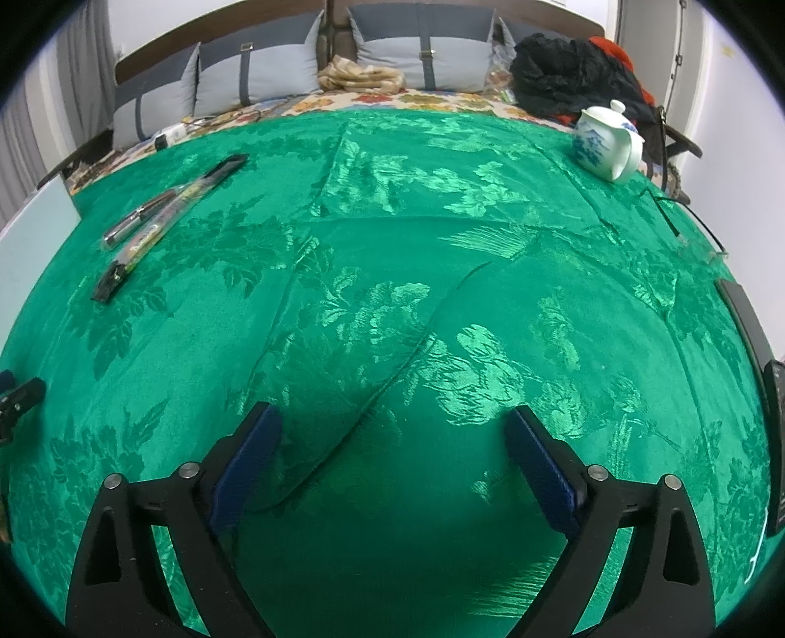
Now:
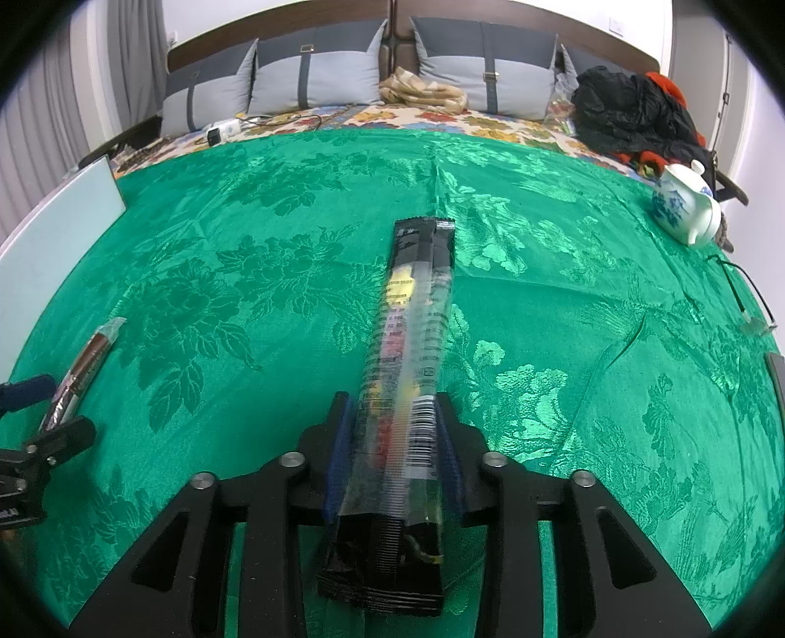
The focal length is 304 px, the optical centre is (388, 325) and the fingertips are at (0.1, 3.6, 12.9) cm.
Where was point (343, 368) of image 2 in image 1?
[230, 304]
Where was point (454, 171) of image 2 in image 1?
[360, 140]
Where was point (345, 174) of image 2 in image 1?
[261, 157]
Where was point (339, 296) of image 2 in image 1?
[236, 252]
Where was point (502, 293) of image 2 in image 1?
[375, 228]
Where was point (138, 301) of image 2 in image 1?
[90, 287]
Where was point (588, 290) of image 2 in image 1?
[470, 218]
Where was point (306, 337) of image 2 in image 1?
[206, 286]
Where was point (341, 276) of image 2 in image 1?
[240, 236]
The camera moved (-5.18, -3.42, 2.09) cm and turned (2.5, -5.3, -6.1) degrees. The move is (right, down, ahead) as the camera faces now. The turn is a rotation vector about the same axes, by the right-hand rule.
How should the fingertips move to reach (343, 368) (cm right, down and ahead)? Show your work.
Same point in image 1: (230, 304)
Lens distortion: too large to triangulate
Estimated depth ≈ 14.0 cm
Right of the camera = (x − centre x) × depth ÷ focal length = (343 − 388) × 14.0 ÷ 304 = -2.1 cm
Down from the camera = (y − centre y) × depth ÷ focal length = (368 − 325) × 14.0 ÷ 304 = 2.0 cm
From the fingertips = (right, down, depth) − fingertips = (-2.1, 2.0, 14.0) − (0.1, 3.6, 12.9) = (-2.2, -1.6, 1.1) cm
Would closing now pinch that exact spot? maybe
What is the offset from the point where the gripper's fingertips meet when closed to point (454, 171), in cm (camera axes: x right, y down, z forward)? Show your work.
Same point in image 1: (360, 140)
Lens distortion: too large to triangulate
Estimated depth ≈ 28.7 cm
Right of the camera ≈ 7.0 cm
Down from the camera ≈ -16.3 cm
From the fingertips = (right, down, depth) − fingertips = (7.0, -16.3, 28.7) − (0.1, 3.6, 12.9) = (6.9, -19.9, 15.8) cm
Would closing now pinch that exact spot? no
